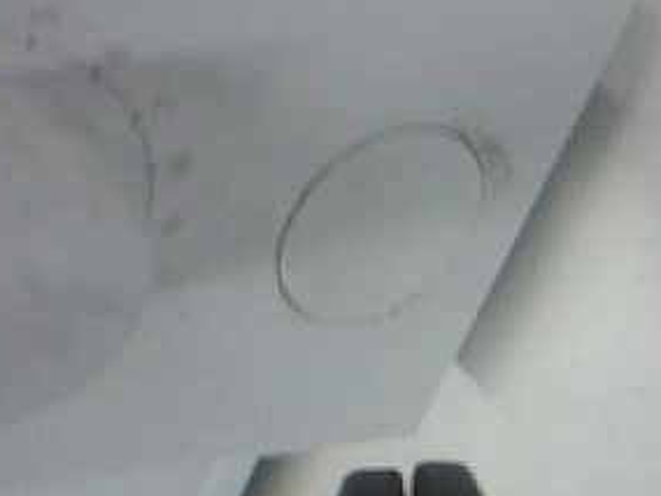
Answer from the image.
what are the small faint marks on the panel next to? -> most of them are next to the curved edge of the large round shape on the left.
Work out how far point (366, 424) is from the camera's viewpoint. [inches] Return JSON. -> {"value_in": 7.7}
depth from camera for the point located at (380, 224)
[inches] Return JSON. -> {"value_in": 6.5}
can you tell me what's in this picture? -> it's a blurry, tilted close-up of a pale panel with a round outline in the middle, part of a bigger dial-like circle with faint marks at the left, and two dark tips at the bottom edge.
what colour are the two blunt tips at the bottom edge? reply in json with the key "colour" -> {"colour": "black"}
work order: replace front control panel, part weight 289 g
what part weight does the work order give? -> 289 g
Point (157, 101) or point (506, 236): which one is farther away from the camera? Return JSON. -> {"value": "point (506, 236)"}
